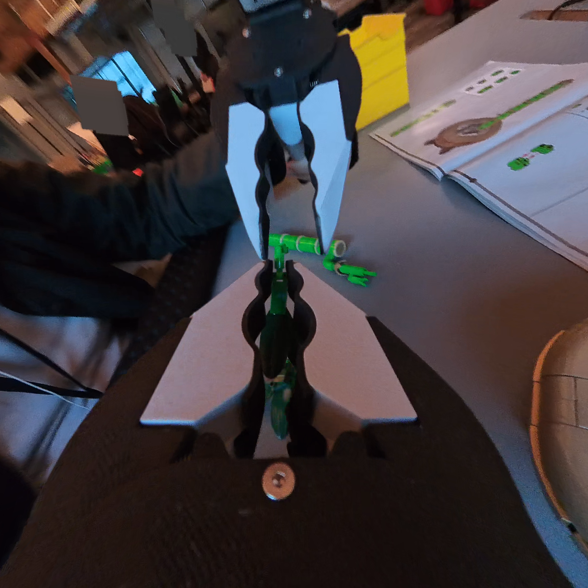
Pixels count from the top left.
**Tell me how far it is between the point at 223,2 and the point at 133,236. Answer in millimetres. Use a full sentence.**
The distance from the point at 223,2 to the point at 133,236 is 6759 millimetres.

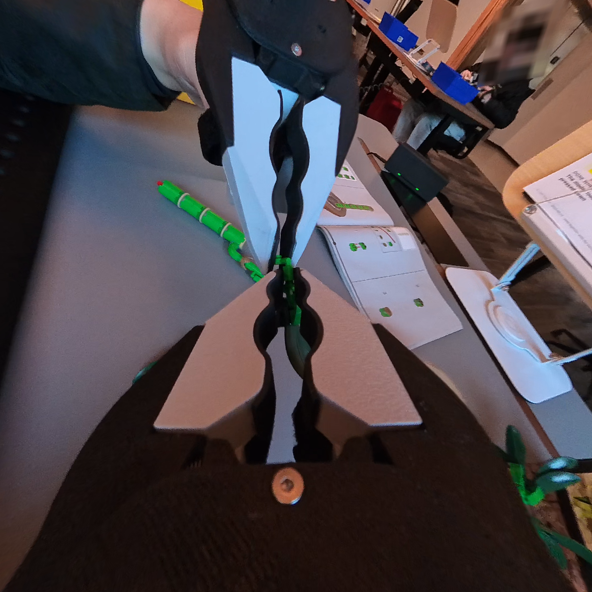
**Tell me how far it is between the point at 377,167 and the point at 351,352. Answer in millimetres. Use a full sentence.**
The distance from the point at 377,167 to the point at 351,352 is 615 millimetres.

